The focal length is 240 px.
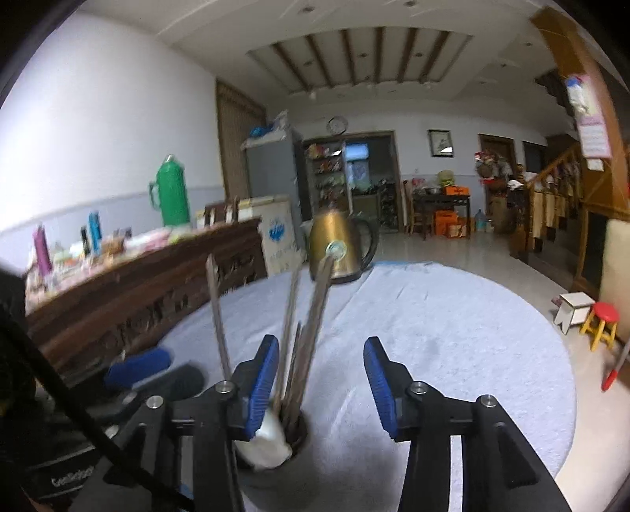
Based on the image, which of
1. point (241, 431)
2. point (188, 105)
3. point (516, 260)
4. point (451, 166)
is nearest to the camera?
point (241, 431)

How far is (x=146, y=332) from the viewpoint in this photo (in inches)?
17.83

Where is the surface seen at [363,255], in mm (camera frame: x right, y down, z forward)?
(142, -71, 764)

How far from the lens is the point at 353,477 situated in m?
0.187

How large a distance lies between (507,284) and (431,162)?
3.129 m

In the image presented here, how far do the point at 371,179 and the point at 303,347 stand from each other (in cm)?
504.2

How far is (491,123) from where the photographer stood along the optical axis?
321.7cm

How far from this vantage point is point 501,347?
323 mm

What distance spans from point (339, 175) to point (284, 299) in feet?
14.188

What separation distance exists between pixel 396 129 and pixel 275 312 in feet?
15.165

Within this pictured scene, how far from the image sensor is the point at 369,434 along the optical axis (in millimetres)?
242

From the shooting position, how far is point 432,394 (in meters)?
0.074

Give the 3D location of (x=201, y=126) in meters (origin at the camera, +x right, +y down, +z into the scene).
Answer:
(-1.203, -1.549, 1.912)

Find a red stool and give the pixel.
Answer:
(603, 319)

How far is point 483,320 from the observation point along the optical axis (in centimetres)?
41.2

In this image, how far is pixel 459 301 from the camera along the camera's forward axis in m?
0.508

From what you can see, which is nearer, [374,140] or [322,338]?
[322,338]

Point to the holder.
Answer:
[302, 435]

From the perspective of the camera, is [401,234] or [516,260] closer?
[516,260]
